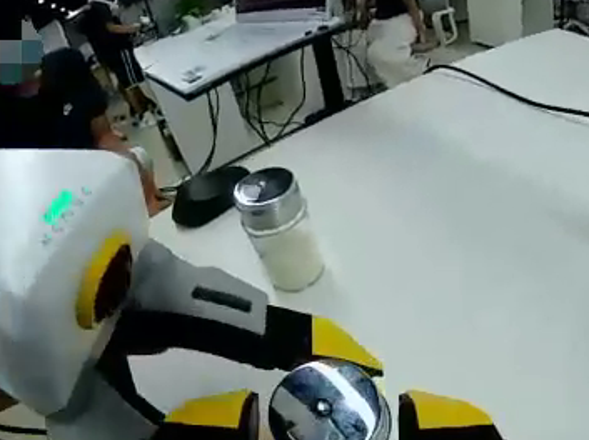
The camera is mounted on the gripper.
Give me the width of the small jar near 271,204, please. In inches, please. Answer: It's about 1.7 inches across.
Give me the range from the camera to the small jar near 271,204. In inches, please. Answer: About 8.6 inches.
